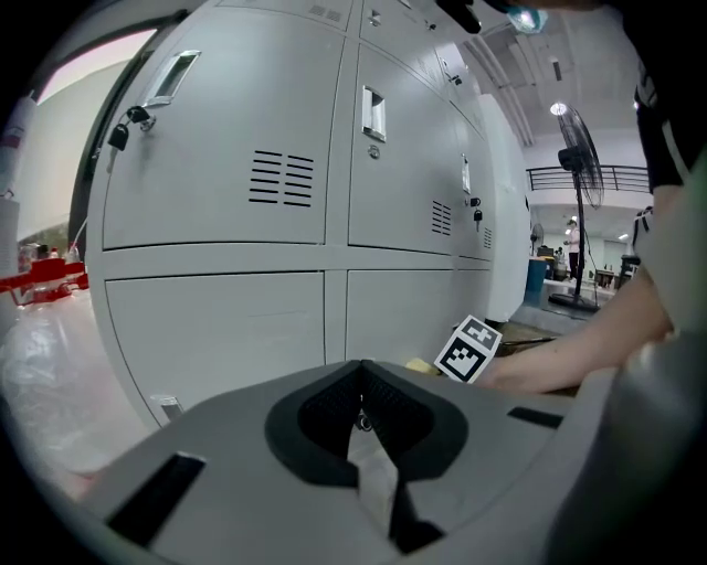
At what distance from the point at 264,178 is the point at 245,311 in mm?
145

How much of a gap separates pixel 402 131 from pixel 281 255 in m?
0.29

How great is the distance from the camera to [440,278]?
324 millimetres

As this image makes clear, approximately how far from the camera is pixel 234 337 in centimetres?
15.5

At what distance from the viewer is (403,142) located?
23.1 cm

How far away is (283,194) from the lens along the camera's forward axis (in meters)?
0.16

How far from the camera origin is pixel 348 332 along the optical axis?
229 millimetres

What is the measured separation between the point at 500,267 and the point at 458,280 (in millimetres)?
319

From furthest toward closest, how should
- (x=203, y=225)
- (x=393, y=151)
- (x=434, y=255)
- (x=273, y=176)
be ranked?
1. (x=434, y=255)
2. (x=393, y=151)
3. (x=273, y=176)
4. (x=203, y=225)

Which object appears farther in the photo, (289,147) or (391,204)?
(391,204)

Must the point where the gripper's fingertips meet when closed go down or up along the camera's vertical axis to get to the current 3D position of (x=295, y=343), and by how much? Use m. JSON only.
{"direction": "down", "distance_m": 0.025}

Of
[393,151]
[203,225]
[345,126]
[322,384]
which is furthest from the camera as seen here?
[393,151]

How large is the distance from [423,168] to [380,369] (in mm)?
330

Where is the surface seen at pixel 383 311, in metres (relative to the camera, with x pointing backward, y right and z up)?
(-0.256, 0.044, -0.049)

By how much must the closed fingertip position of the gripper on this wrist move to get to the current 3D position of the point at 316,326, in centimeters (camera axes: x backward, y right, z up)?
(-9.3, -5.8, -0.4)

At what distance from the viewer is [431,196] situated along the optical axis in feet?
0.92

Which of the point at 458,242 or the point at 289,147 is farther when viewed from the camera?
the point at 458,242

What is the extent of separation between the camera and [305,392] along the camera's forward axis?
0.07 m

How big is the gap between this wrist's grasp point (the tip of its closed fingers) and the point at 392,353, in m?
0.20

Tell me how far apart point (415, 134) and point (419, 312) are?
1.124 feet

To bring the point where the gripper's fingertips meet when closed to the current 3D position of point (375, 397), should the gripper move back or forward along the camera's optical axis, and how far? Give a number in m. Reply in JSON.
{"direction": "back", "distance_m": 0.024}

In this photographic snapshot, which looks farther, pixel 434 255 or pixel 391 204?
pixel 434 255

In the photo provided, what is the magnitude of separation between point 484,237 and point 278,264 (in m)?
0.56

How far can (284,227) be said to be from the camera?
0.17 metres

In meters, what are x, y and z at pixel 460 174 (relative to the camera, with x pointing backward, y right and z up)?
(-0.329, 0.255, 0.259)

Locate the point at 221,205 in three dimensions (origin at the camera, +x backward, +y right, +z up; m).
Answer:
(-0.132, -0.134, 0.075)

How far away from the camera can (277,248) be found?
168 millimetres
